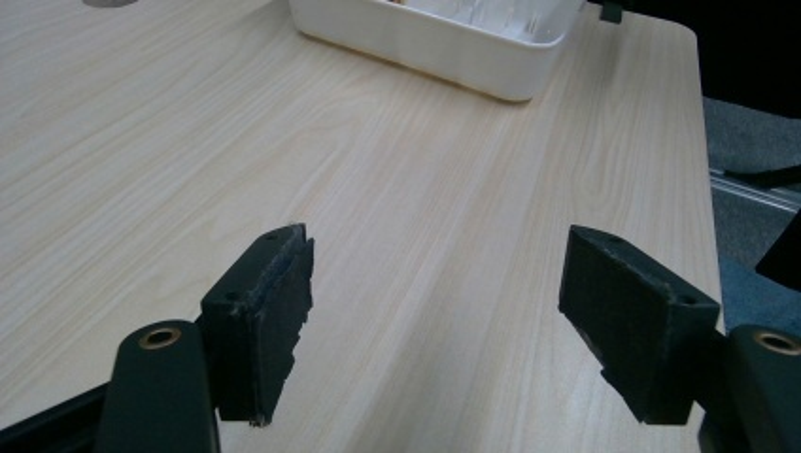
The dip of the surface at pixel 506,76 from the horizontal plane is 83 degrees.
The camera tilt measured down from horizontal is 51 degrees.
